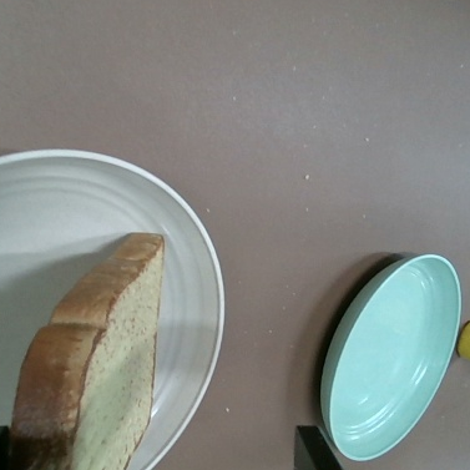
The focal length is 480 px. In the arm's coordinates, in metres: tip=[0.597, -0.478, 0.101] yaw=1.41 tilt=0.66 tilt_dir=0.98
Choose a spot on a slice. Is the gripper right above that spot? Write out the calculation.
Slice: at (87, 409)
Going straight down, the gripper lands at: (120, 400)
Offset right in the image ≈ -0.023 m
Offset up in the image ≈ 0.023 m
Image right, in the arm's axes = (cos(yaw), sin(yaw)) = (cos(1.41), sin(1.41)) = (0.160, 0.987)
Image up, in the arm's axes = (-sin(yaw), cos(yaw)) = (-0.987, 0.160)
Move = offset right × image right + offset up × image up = -0.023 × (0.160, 0.987) + 0.023 × (-0.987, 0.160) = (-0.026, -0.019) m
Target = tip + move = (0.597, -0.478) + (-0.026, -0.019) = (0.571, -0.497) m
Distance to move = √((-0.026)² + (-0.019)²) = 0.032 m
Lined up (within 0.02 m)? 0.032 ≥ 0.02, so no
